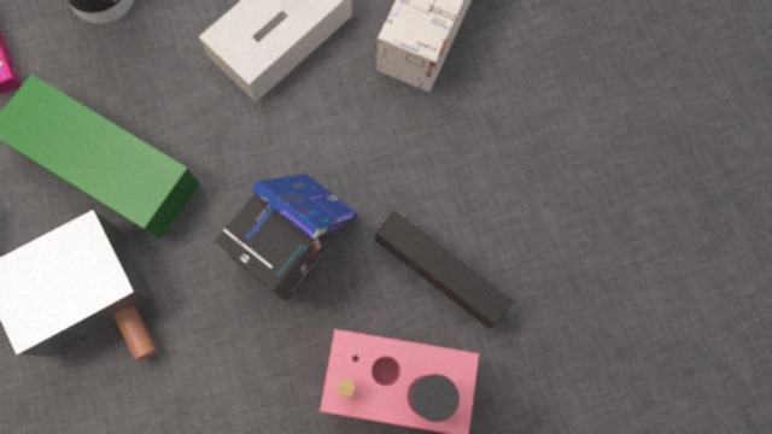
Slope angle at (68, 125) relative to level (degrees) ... 0
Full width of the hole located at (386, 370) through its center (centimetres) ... 1.9
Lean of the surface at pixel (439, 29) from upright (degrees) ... 90
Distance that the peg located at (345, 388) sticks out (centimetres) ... 1.8
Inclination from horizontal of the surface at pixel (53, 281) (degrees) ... 0
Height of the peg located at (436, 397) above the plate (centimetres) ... 5.7
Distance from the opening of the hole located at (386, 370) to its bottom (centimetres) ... 2.7
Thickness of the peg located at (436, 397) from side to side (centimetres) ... 2.6
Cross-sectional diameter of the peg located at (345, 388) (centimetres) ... 1.1
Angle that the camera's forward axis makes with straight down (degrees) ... 14
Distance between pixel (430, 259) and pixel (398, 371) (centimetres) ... 7.8
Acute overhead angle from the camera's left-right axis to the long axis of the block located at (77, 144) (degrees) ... 31
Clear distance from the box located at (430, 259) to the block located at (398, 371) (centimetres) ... 2.3
